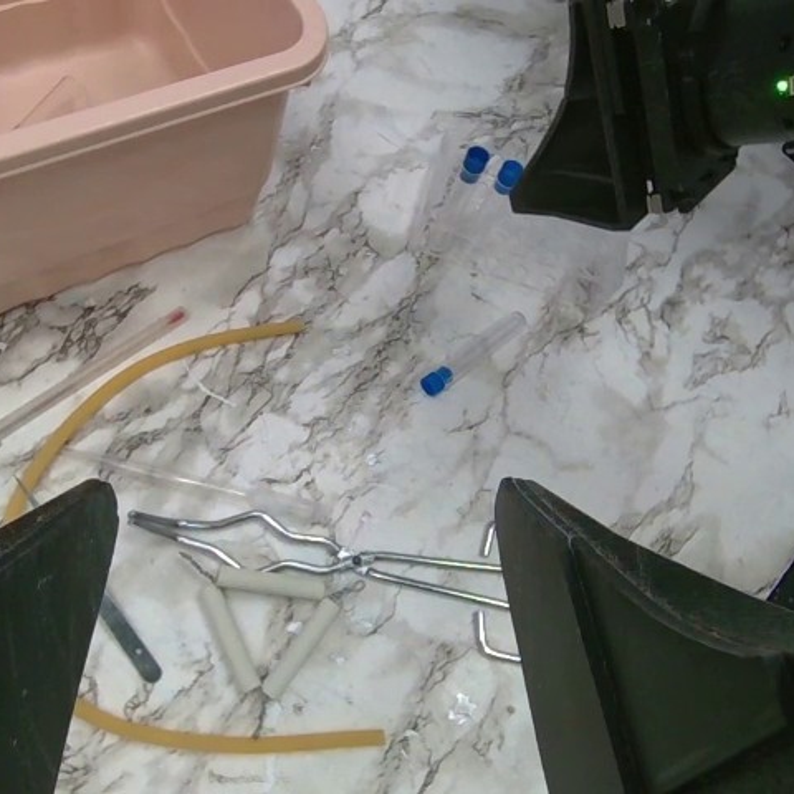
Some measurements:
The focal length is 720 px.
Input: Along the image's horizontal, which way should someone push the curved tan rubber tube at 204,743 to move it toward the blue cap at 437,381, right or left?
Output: Right
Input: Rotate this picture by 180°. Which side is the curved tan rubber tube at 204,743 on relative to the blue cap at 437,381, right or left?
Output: Right
